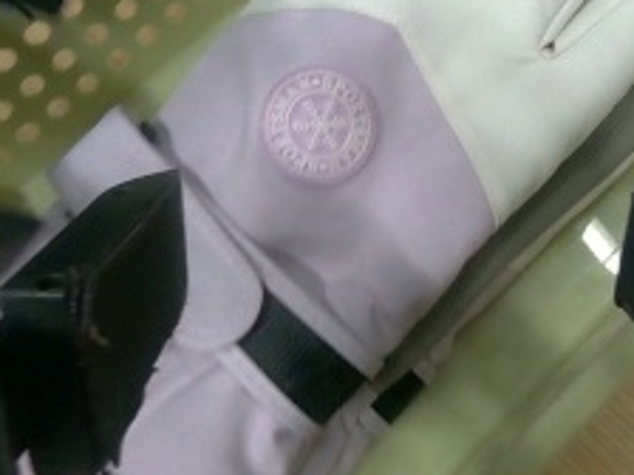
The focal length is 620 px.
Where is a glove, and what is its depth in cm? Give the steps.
Pixel: (366, 128)
Edges: (219, 46), (467, 257)
Span in the image = √((467 − 219)² + (257 − 46)²) = 326 px
Real span ≈ 8.9 cm
Depth = focal length × real span / span in the image = 620 × 8.9 / 326 = 16.9 cm
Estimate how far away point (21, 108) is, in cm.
23.0
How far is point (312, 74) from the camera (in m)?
0.157
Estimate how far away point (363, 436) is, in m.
0.172
